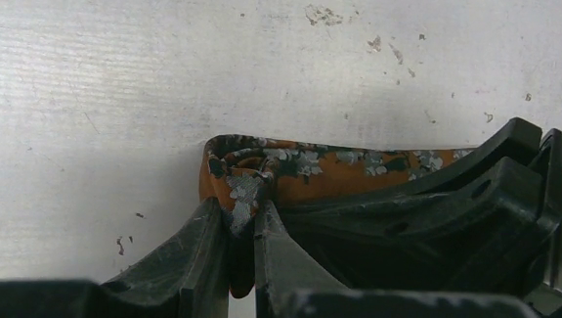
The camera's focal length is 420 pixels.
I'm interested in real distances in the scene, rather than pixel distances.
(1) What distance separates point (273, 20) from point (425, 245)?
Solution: about 13.4 cm
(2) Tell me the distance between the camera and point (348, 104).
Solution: about 23.5 cm
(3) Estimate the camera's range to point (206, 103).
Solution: about 20.4 cm
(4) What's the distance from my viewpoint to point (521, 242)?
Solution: about 11.6 cm
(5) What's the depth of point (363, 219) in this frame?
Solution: about 16.7 cm
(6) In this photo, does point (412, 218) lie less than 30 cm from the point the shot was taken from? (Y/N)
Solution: Y
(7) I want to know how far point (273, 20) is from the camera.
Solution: about 21.6 cm
